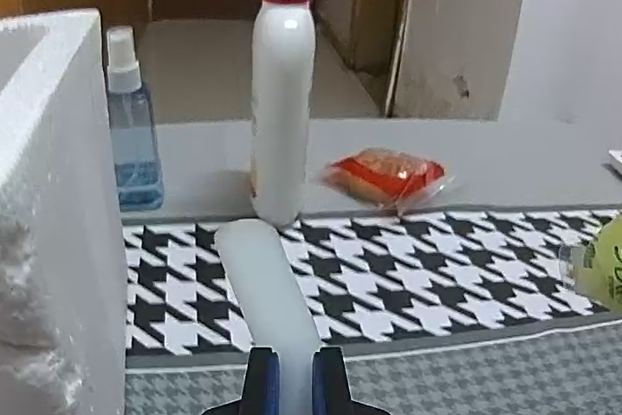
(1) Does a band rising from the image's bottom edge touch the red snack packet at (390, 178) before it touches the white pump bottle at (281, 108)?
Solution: yes
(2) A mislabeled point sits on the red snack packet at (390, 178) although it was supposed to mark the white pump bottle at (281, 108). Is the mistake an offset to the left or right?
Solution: right
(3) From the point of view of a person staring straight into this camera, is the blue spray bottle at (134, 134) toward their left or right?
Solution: right
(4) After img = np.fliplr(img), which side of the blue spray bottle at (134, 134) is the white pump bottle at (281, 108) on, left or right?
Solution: left
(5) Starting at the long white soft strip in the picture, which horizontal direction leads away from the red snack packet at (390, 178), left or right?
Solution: left
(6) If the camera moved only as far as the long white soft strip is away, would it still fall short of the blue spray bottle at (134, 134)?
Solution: yes
